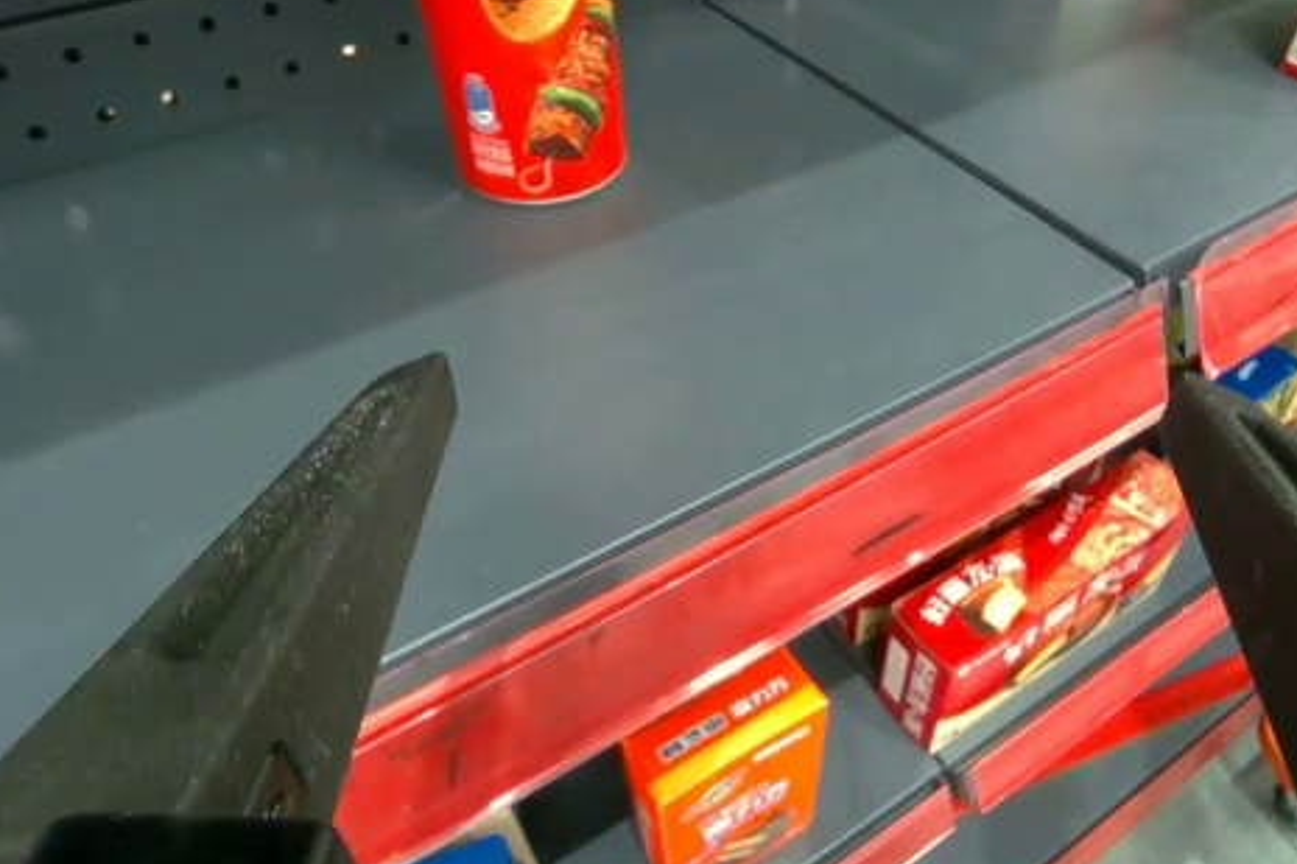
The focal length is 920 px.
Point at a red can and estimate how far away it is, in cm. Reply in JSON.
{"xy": [515, 60], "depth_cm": 30.7}
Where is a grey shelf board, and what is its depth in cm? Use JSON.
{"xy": [680, 297], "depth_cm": 31.4}
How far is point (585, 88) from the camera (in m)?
0.33
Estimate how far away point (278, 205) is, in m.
0.35
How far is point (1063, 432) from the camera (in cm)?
30.6
